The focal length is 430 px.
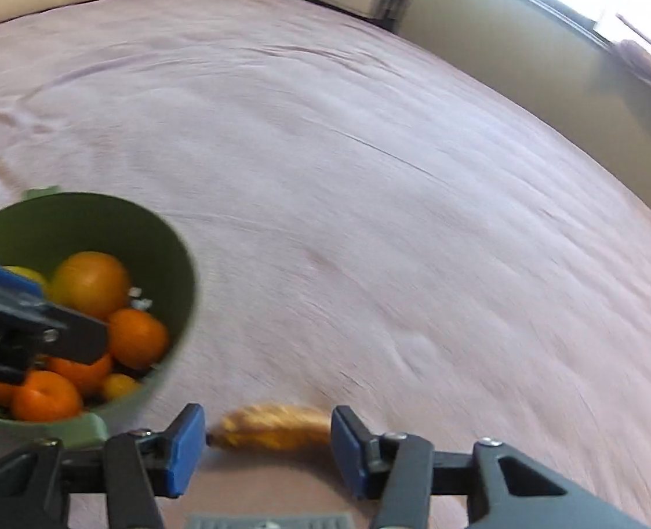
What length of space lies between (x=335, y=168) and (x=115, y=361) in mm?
402

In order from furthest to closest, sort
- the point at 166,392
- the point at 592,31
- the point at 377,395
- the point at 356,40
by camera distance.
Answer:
the point at 592,31 → the point at 356,40 → the point at 377,395 → the point at 166,392

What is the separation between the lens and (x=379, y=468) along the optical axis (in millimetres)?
90

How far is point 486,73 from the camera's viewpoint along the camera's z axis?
1940mm

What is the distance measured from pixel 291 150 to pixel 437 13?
185.0cm

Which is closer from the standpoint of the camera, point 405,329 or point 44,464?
point 44,464

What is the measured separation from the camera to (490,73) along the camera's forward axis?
1.929 metres

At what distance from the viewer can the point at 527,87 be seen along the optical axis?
187.1 centimetres

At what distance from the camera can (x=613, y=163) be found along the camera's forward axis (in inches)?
71.21

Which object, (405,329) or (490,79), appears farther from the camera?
(490,79)

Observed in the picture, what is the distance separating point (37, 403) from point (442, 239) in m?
0.477

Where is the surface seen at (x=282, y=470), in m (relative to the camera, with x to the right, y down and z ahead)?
(-0.027, 0.141, 0.275)

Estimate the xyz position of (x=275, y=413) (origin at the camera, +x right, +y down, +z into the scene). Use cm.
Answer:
(-3.2, 9.8, 27.2)

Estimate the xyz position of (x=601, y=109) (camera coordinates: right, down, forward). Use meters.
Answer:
(1.374, -0.791, 1.729)

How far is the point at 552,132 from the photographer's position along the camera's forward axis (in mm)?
1254

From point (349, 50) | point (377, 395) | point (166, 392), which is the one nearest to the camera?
point (166, 392)

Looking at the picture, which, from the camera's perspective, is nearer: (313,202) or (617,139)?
(313,202)

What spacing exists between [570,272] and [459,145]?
0.333m

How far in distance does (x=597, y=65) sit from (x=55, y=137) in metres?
2.214

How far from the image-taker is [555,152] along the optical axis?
1069 millimetres

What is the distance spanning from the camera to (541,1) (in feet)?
5.440

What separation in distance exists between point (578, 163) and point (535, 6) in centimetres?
114.4

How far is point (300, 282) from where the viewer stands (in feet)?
1.337
